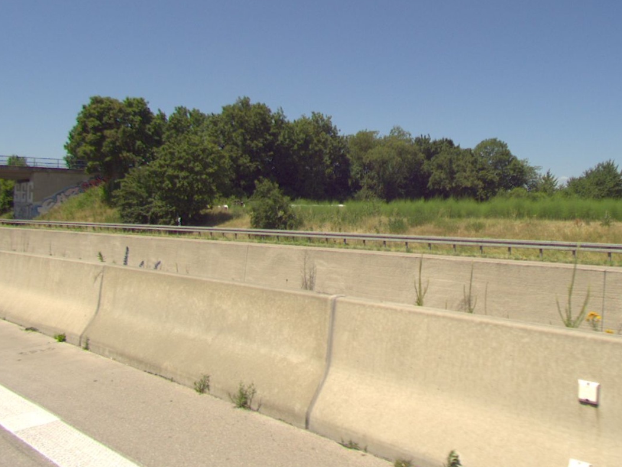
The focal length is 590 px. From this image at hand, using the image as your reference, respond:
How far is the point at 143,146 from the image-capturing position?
67.7 meters

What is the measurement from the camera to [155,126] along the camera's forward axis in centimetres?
6759

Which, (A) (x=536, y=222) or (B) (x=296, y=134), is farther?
(B) (x=296, y=134)

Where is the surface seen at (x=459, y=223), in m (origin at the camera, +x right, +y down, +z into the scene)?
(9.28, -0.60, 35.99)

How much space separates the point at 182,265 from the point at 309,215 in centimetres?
3786

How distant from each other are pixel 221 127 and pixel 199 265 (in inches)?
2571

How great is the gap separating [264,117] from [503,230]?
4602cm

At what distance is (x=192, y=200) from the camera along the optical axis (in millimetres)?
54958

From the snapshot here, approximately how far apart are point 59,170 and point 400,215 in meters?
45.5

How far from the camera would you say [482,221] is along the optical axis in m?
35.6

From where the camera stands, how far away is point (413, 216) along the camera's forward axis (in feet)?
138

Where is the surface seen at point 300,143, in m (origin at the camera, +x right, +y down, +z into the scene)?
(-1.18, -10.84, 72.58)

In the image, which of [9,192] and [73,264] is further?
[9,192]

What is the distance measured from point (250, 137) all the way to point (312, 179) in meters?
9.64

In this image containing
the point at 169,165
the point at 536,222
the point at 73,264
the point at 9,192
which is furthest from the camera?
the point at 9,192

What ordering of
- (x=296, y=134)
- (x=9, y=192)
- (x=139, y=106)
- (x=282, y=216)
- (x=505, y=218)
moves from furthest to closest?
(x=9, y=192) > (x=296, y=134) > (x=139, y=106) > (x=282, y=216) > (x=505, y=218)

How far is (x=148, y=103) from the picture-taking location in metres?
69.0

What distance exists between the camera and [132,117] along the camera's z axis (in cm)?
6710

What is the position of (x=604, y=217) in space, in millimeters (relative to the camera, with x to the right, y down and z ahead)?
(16542, -833, 31865)

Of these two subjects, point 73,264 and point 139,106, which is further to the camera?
point 139,106

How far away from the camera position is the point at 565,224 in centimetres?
3168

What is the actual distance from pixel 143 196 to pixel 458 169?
3826 centimetres

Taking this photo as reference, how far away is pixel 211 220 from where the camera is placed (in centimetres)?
5548
